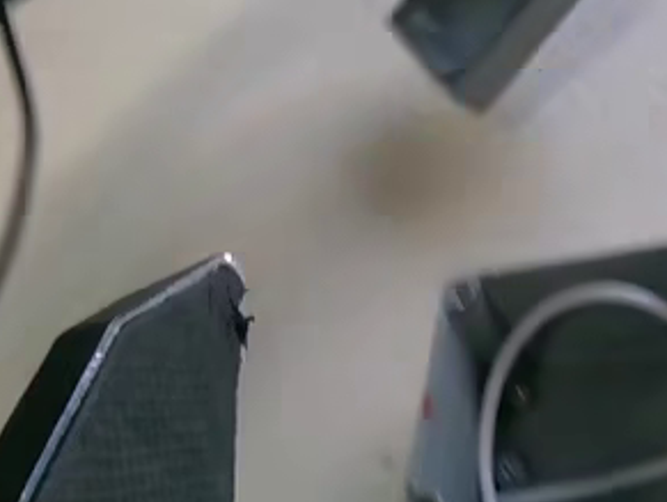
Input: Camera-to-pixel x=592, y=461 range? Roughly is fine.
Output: roughly 8 inches
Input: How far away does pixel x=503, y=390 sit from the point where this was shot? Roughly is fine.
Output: roughly 9 inches
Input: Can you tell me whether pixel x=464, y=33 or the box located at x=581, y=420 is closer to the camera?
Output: the box located at x=581, y=420
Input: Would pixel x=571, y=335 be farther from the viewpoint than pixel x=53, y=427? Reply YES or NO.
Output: YES
